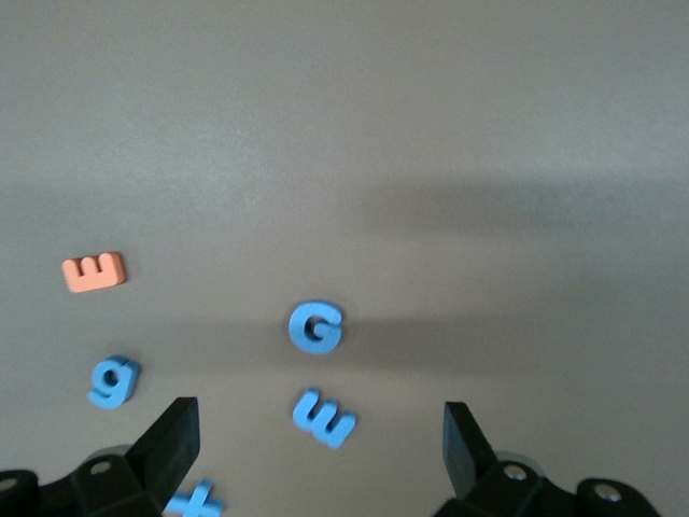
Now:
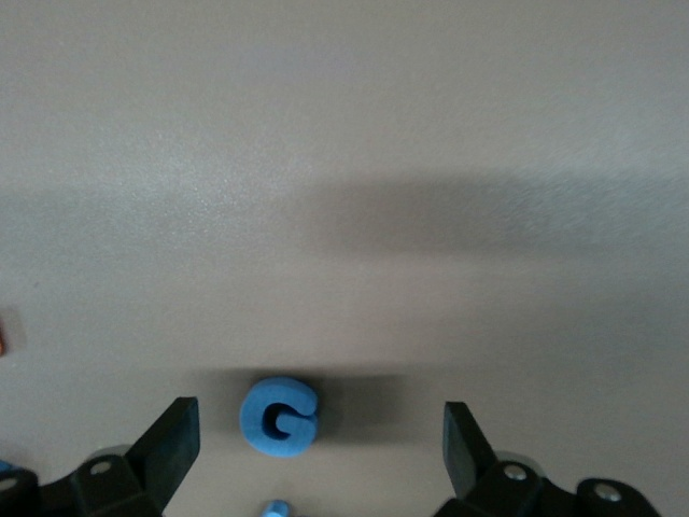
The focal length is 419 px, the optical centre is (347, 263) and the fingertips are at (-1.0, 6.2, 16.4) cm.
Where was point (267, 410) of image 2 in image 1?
[308, 321]
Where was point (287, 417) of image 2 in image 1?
[322, 326]
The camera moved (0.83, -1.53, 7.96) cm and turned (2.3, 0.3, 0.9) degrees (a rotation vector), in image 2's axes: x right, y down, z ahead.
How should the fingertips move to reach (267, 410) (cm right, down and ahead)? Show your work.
Same point in image 1: (308, 321)
Lens distortion: small
Without the rotation = (308, 321) rotated by (-2.3, -0.3, -0.9) degrees = (307, 339)
Disparity in y = 339 - 410 = -71 px
Pixels from centre = 339 - 263 = 76 px
Depth = (focal length · move down - pixels from centre · move ahead) / disparity = (419 · (-1.53) - 76 · 7.96) / (-71) = (-641.07 - 604.96) / (-71) = -1246.03 / (-71) = 17.5 cm
Right of the camera = (x - centre x) · depth / focal length = (267 - 347) · 17.5 / 419 = -3.3 cm
Down from the camera = (y - centre y) · depth / focal length = (410 - 263) · 17.5 / 419 = 6.1 cm
Offset = (right, down, depth) - fingertips = (-3.3, 6.1, 17.5) - (-1.0, 6.2, 16.4) = (-2.3, -0.1, 1.1) cm
Would closing now pinch that exact spot? maybe
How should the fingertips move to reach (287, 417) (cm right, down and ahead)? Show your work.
Same point in image 1: (322, 326)
Lens distortion: small
Without the rotation = (322, 326) rotated by (-2.3, -0.3, -0.9) degrees = (321, 344)
Disparity in y = 344 - 417 = -73 px
Pixels from centre = 344 - 263 = 81 px
Depth = (focal length · move down - pixels from centre · move ahead) / disparity = (419 · (-1.53) - 81 · 7.96) / (-73) = (-641.07 - 644.76) / (-73) = -1285.83 / (-73) = 17.6 cm
Right of the camera = (x - centre x) · depth / focal length = (287 - 347) · 17.6 / 419 = -2.5 cm
Down from the camera = (y - centre y) · depth / focal length = (417 - 263) · 17.6 / 419 = 6.5 cm
Offset = (right, down, depth) - fingertips = (-2.5, 6.5, 17.6) - (-1.0, 6.2, 16.4) = (-1.5, 0.3, 1.2) cm
Would closing now pinch that exact spot? maybe
